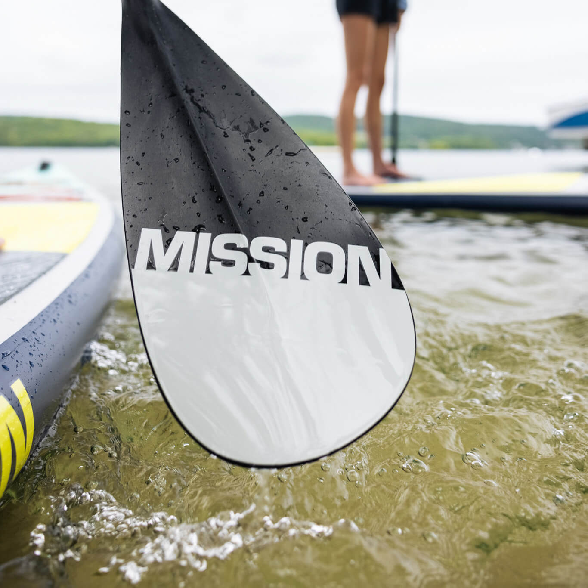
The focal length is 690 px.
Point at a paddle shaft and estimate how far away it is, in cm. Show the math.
Pixel: (394, 102)
Opposite edges: (394, 33), (394, 165)
Apparent size = 165 - 33 = 132 px
True size ~ 51.0 cm
Depth = focal length * true size / apparent size = 690 * 51.0 / 132 = 266.6 cm
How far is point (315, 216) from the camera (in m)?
1.074
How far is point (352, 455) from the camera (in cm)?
104.6
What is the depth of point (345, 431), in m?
0.998
